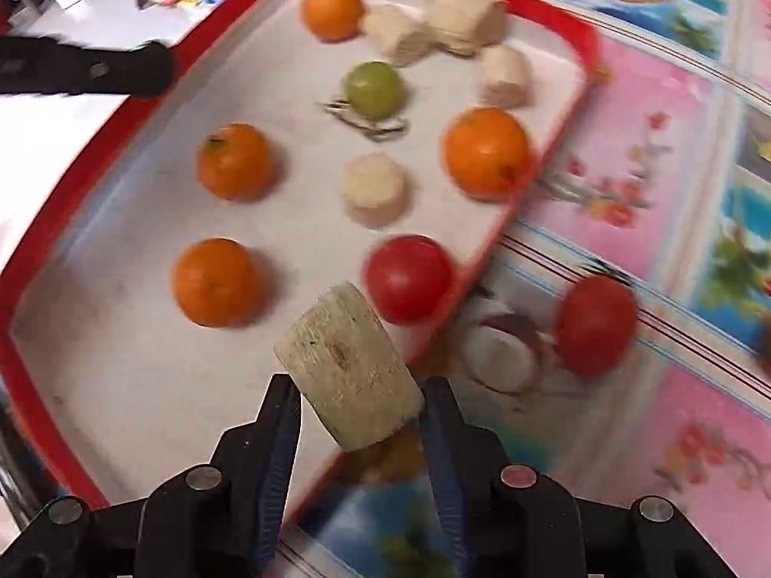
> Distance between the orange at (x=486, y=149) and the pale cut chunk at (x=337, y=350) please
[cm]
9.9 centimeters
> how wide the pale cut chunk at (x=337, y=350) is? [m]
0.024 meters
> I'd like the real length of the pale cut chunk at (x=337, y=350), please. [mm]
34 millimeters
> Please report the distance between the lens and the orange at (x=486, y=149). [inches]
6.5 inches
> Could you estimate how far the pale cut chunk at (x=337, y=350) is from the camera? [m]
0.107 meters
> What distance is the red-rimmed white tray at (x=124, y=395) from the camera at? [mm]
194 millimeters
